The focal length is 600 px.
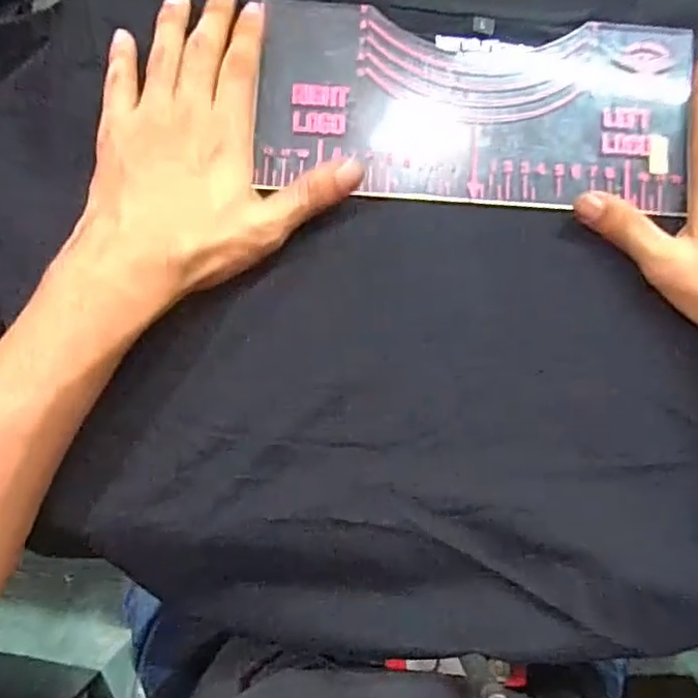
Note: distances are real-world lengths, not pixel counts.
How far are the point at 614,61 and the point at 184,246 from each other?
0.906ft

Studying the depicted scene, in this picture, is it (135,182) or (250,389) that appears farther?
(250,389)

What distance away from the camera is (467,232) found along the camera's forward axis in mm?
341

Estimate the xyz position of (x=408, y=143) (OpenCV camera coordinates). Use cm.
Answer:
(3.5, -12.0, 34.8)

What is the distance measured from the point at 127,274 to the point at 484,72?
23.6 centimetres

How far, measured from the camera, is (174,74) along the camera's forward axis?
32.9 centimetres

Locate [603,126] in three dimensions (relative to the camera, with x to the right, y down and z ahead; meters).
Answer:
(0.151, -0.132, 0.352)

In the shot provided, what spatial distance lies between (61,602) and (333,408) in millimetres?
1125

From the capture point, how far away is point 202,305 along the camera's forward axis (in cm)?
33.6

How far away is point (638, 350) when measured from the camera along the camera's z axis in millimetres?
334

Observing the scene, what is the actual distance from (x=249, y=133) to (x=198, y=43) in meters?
0.062

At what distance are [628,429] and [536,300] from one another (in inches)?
3.49

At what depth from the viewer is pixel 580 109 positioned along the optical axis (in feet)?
1.160

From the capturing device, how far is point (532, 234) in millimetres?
345

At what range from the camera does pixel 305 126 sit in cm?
34.6

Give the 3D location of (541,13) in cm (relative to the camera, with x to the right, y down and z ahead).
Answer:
(11.7, -20.4, 36.2)

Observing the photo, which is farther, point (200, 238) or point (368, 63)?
point (368, 63)

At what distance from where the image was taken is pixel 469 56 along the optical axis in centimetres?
35.7

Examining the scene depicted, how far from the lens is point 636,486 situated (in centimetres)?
32.2

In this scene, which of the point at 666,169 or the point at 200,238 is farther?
the point at 666,169

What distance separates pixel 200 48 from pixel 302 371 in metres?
0.188
